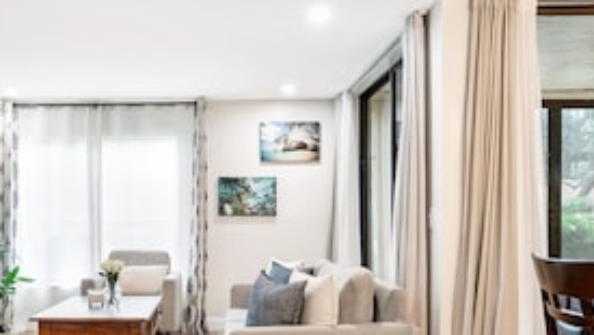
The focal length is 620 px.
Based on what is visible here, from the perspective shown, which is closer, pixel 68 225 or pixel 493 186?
pixel 493 186

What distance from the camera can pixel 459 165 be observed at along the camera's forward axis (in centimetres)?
371

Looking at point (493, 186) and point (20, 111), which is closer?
point (493, 186)

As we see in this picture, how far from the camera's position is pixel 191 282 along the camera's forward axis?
6273 mm

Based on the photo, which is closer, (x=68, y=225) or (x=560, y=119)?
(x=560, y=119)

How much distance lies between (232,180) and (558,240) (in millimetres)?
3436

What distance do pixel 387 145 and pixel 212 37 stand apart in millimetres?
1832

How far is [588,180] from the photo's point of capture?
3.99m

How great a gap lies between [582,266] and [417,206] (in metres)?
2.40

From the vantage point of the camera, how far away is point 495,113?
145 inches

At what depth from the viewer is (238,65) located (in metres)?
5.22

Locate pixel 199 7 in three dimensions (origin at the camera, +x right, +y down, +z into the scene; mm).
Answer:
(-602, -943, 3760)

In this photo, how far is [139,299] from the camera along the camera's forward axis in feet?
16.5

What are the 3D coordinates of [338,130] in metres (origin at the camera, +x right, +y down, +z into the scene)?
(0.37, -0.35, 6.46)

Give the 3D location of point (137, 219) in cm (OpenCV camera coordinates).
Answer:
(-171, 55, 636)

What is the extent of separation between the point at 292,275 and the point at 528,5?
2.08 meters

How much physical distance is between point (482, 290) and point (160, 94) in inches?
152

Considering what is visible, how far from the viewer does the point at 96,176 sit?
6.28 m

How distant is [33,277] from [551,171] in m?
4.89

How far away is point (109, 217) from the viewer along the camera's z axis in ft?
20.7

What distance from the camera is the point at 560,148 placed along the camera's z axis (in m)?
4.05
